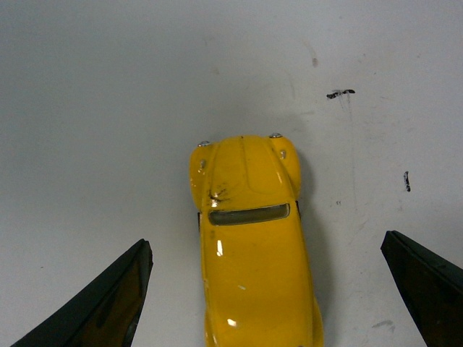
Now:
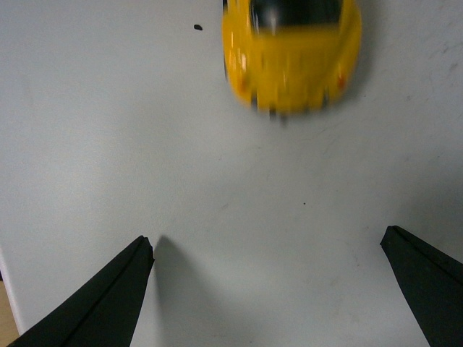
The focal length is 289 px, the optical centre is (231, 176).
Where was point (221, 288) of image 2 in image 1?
out of view
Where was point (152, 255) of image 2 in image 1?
on the gripper
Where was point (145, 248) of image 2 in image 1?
on the gripper
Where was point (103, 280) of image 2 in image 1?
on the gripper
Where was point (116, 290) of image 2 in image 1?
on the gripper
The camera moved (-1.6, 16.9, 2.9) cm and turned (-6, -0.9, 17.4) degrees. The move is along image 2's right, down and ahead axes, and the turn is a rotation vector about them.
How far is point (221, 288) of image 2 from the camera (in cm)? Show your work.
Same point in image 1: out of view, so can't triangulate
Depth ≈ 10.6 cm
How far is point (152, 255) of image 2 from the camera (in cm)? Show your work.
Same point in image 1: it moves with the camera, so can't triangulate
Depth ≈ 10.4 cm
